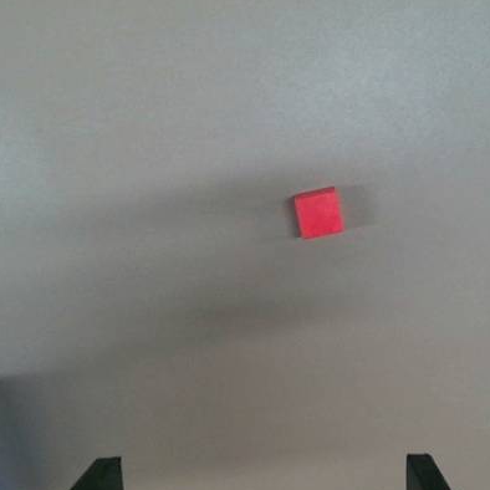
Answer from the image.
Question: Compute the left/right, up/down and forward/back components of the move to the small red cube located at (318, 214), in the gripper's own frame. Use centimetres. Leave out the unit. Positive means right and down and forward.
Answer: +3.1, -9.4, +25.0

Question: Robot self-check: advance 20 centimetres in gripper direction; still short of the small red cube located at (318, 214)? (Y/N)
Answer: Y

